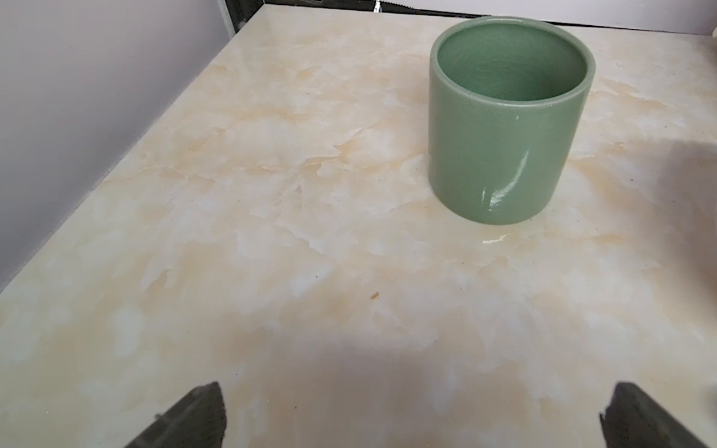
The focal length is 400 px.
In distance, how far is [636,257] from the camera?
0.197 m

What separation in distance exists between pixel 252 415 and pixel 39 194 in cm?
23.7

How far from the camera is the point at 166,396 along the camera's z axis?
0.618 ft

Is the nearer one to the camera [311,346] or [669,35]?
[311,346]

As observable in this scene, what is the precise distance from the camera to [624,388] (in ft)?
0.281

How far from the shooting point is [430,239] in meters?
0.219

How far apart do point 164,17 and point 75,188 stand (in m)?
0.165

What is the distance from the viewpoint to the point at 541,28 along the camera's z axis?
19.9 centimetres

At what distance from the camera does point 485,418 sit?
16.5 cm

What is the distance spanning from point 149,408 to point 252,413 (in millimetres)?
44

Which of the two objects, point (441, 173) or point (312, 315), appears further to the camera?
point (441, 173)

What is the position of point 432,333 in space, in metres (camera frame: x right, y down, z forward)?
(0.035, 0.047, 0.189)

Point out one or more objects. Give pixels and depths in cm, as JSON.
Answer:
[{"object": "green cup", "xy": [508, 128], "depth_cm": 17.1}]

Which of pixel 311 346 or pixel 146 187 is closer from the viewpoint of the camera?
pixel 311 346

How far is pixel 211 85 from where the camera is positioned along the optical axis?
1.089ft

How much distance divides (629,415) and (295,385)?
13.3 cm

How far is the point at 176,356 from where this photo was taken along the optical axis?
19.9cm

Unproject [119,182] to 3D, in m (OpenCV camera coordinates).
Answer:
(-0.148, -0.026, 0.273)
